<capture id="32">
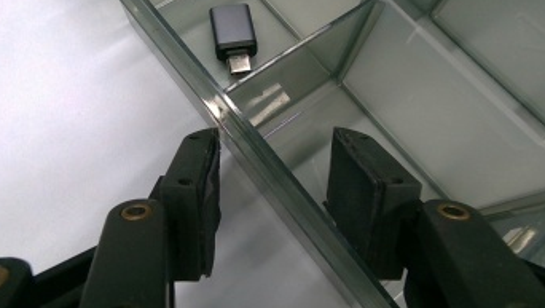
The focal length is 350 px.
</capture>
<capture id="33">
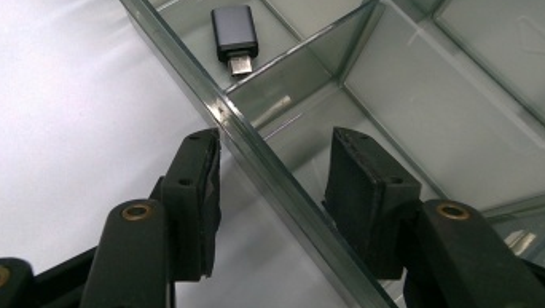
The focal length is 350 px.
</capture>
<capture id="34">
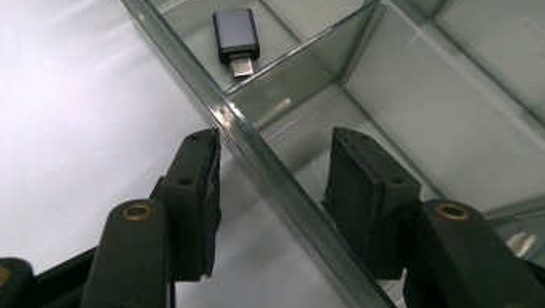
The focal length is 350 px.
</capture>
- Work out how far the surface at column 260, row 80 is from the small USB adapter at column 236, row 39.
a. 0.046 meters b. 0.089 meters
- a
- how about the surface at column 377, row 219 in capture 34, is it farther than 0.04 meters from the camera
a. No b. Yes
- b
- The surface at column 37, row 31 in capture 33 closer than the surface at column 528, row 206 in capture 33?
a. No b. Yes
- a
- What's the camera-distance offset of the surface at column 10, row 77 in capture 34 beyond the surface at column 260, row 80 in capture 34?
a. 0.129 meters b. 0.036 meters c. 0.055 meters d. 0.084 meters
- b
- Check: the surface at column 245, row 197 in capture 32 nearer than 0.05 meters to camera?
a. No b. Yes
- a
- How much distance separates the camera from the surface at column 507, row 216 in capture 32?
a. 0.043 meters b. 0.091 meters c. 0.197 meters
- b
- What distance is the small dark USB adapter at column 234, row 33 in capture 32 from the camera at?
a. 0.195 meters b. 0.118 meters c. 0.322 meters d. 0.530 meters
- b
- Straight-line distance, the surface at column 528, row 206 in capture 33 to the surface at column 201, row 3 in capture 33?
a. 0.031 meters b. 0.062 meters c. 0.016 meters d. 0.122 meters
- d
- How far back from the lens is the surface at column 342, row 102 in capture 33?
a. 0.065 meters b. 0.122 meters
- b
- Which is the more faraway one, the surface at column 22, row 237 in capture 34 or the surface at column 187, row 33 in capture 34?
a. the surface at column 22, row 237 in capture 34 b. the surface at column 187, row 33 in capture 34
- b
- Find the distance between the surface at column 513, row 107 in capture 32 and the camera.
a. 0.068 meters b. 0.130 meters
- b
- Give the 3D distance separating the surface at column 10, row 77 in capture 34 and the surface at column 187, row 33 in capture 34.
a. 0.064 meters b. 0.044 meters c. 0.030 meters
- a
